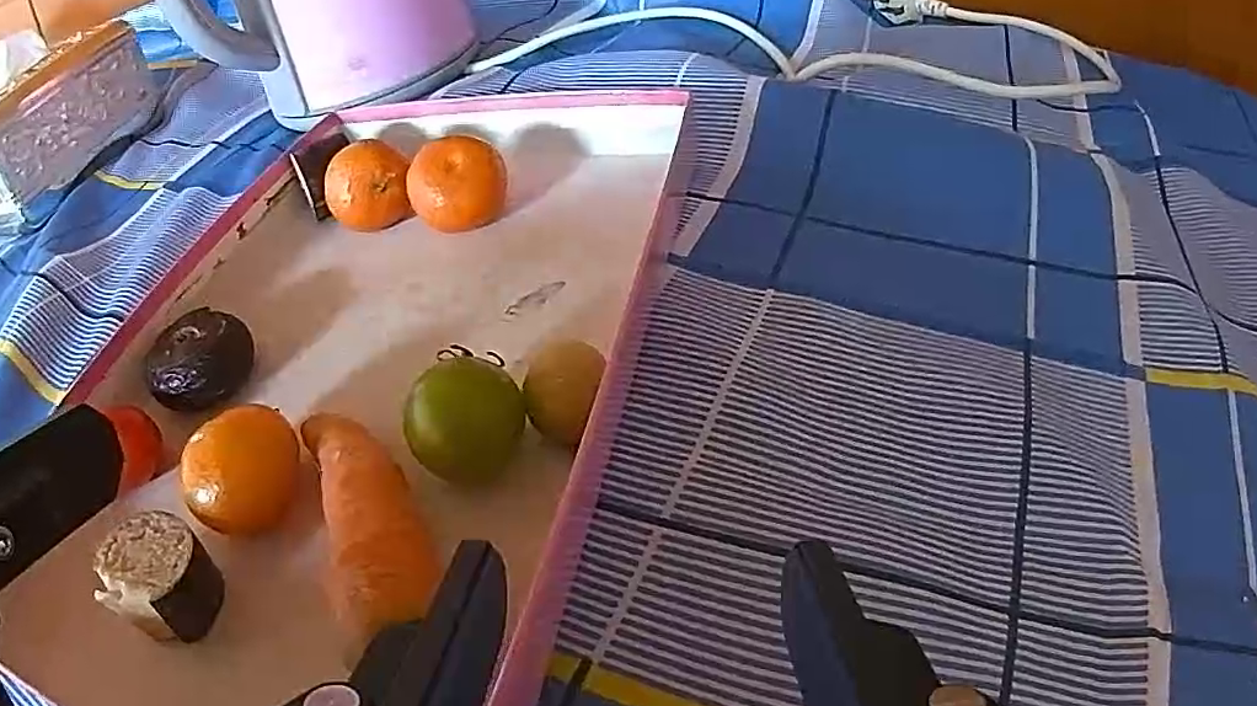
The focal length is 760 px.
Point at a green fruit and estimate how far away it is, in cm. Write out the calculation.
Pixel: (465, 421)
Endpoints: (435, 476), (491, 364)
Apparent size = sqrt((491 - 435)^2 + (476 - 364)^2) = 125 px
Real size: about 3.3 cm
Depth = focal length * real size / apparent size = 760 * 3.3 / 125 = 20.1 cm
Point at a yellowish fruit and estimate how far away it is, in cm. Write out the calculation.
Pixel: (563, 390)
Endpoints: (542, 436), (577, 340)
Apparent size = sqrt((577 - 542)^2 + (436 - 340)^2) = 102 px
Real size: about 2.8 cm
Depth = focal length * real size / apparent size = 760 * 2.8 / 102 = 20.9 cm
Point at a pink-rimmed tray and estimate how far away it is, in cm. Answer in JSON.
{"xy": [622, 347], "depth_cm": 20.5}
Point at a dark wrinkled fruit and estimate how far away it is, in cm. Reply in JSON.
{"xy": [201, 359], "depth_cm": 22.7}
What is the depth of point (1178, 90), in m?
0.361
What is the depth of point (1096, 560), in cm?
17.1
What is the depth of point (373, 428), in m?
0.224
